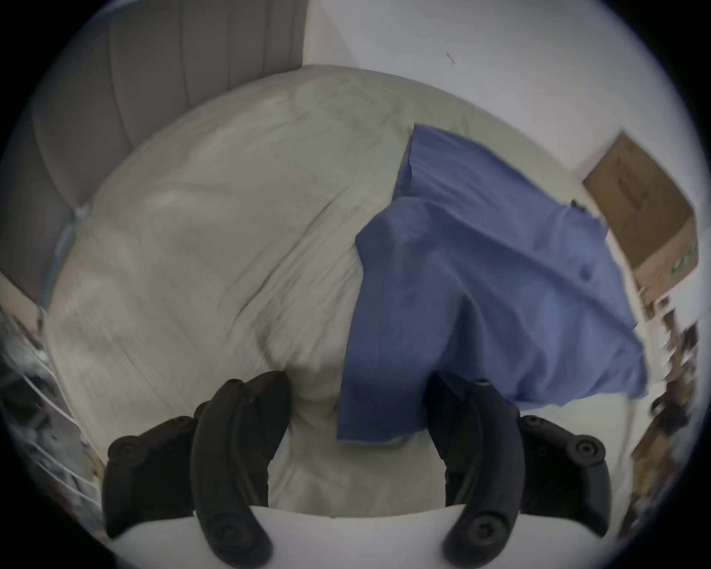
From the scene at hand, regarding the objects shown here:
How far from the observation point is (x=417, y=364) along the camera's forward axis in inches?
4.79

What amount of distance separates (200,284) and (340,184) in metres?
0.117

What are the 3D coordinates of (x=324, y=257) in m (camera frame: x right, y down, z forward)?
(-0.017, -0.016, 0.117)

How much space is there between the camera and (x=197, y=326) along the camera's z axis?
90mm

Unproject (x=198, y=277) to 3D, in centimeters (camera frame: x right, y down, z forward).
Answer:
(-9.2, -0.5, 10.1)

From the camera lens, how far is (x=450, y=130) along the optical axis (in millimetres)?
233

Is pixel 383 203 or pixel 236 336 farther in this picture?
pixel 383 203

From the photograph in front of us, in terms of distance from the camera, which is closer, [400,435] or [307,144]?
[400,435]

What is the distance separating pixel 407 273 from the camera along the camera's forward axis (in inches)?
5.68

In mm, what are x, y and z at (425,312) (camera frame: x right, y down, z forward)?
(46, 18, 134)

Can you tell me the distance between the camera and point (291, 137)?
0.172 meters

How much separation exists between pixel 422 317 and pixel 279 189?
0.442 feet

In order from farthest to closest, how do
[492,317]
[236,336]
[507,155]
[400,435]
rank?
[507,155], [492,317], [400,435], [236,336]

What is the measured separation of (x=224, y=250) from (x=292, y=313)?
0.060 meters

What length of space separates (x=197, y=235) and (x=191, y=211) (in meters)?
0.030

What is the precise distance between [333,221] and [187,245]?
100 mm

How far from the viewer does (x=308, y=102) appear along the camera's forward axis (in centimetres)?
22.6

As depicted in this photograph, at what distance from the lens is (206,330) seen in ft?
0.295

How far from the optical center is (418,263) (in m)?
0.149

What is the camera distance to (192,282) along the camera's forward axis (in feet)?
0.327

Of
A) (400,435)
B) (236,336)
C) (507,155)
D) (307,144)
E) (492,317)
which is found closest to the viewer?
(236,336)

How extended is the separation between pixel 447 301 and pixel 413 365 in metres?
0.051

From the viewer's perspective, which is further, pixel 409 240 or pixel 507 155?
pixel 507 155
